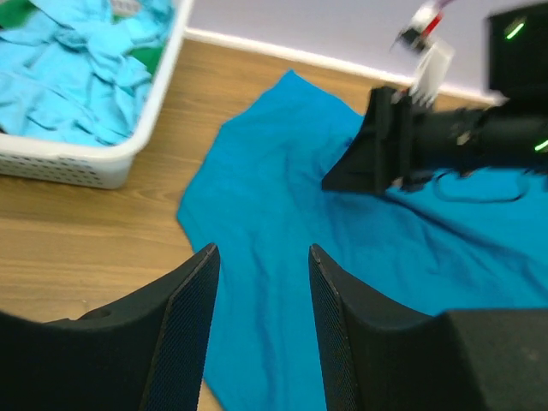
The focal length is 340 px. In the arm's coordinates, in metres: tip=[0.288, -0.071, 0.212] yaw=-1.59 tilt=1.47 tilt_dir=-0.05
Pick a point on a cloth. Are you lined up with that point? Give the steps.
Cloth: pixel (437, 254)
Where the gripper would land, going straight down: (220, 346)
Error right in the picture ≈ 0.265 m
Error up in the picture ≈ 0.120 m
Picture right, in the arm's axes = (cos(yaw), sin(yaw)) = (cos(-1.59), sin(-1.59)) = (-0.019, -1.000)
Picture up, in the arm's axes = (-sin(yaw), cos(yaw)) = (1.000, -0.019)
Move = error right × picture right + error up × picture up = 0.265 × (-0.019, -1.000) + 0.120 × (1.000, -0.019) = (0.115, -0.267) m
Goal = tip + move = (0.288, -0.071) + (0.115, -0.267) = (0.403, -0.338) m
Length of the move = √(0.115² + (-0.267)²) = 0.291 m
Lined up (within 0.02 m)? 0.291 ≥ 0.02, so no
